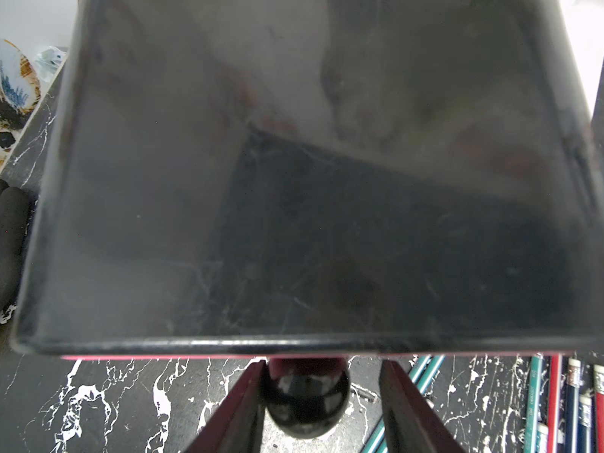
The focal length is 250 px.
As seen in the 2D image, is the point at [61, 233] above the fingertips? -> Yes
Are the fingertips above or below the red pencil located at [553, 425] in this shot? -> Above
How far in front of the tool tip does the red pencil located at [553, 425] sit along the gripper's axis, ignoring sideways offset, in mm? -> 53 mm
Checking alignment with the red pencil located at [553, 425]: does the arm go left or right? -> Right
